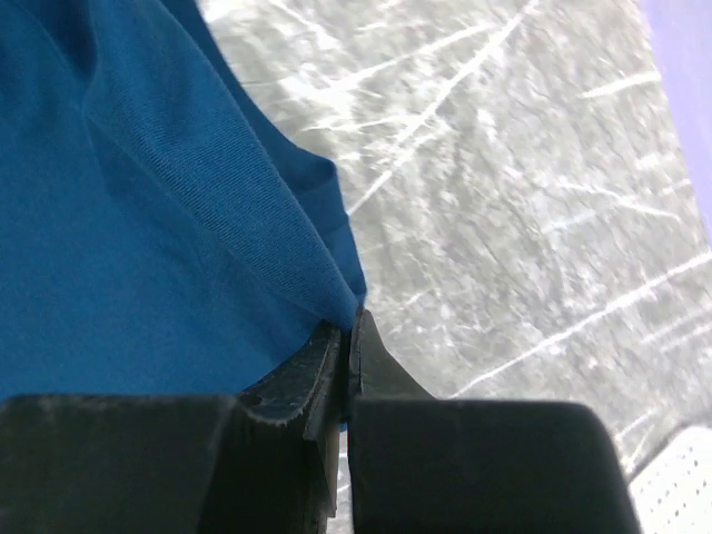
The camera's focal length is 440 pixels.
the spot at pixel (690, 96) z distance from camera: 0.284 m
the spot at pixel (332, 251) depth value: 0.225 m
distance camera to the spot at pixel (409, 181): 0.237 m
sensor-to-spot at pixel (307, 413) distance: 0.067 m
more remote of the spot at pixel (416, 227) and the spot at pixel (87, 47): the spot at pixel (416, 227)
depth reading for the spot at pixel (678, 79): 0.280 m
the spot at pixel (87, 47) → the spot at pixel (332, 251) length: 0.132 m
